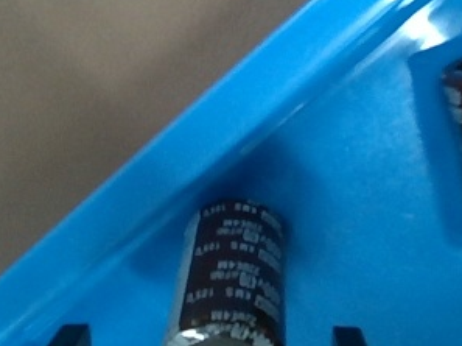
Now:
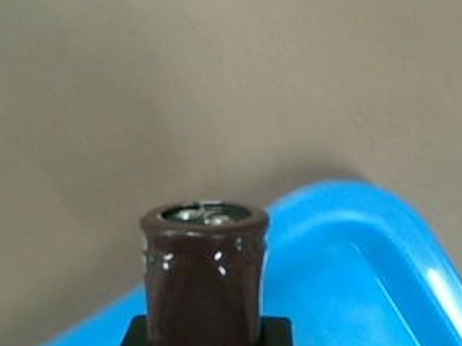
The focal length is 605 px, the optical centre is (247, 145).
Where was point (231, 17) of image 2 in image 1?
out of view
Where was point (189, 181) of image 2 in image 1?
out of view
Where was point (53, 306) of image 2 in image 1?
[105, 118]
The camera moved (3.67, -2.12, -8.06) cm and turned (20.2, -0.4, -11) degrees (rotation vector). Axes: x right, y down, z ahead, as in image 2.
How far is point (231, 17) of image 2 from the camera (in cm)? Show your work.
In image 1: out of view, so can't triangulate
Depth ≈ 25.5 cm
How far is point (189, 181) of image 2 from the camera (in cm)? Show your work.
In image 1: out of view, so can't triangulate
Depth ≈ 25.1 cm
